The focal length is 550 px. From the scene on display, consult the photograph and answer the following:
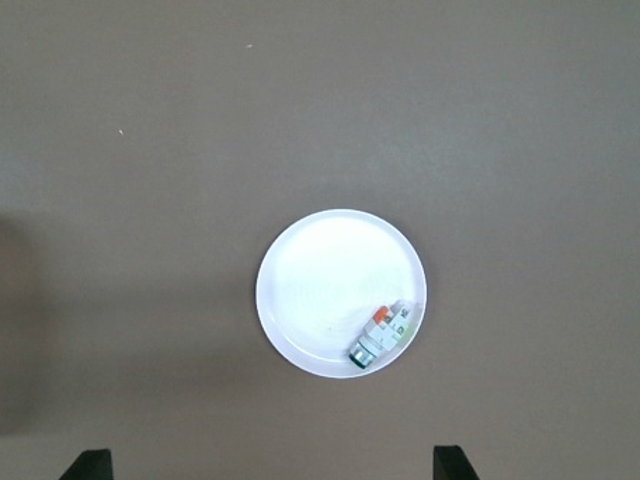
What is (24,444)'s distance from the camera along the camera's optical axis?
1.985 ft

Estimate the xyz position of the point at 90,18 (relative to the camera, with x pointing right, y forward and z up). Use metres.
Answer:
(-0.247, 0.584, 0.238)

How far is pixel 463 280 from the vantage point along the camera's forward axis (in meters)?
0.61

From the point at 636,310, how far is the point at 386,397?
0.977 feet

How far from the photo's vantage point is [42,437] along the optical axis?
605mm

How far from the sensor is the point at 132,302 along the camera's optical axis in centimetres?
60.0

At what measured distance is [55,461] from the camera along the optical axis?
1.991 feet

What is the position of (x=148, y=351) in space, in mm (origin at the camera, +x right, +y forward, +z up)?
(-194, 603, -126)

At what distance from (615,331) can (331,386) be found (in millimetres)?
326

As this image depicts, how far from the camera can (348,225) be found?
59.5 centimetres

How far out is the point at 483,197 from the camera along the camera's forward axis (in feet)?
1.98

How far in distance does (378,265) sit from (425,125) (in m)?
0.16

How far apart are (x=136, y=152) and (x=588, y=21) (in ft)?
1.67

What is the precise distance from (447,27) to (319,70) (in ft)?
0.47

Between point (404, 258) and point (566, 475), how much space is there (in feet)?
1.04

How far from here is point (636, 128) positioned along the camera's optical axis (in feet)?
1.97

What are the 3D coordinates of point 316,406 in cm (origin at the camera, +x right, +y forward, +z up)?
(-0.4, 61.0, -18.9)

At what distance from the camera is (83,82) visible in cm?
58.7
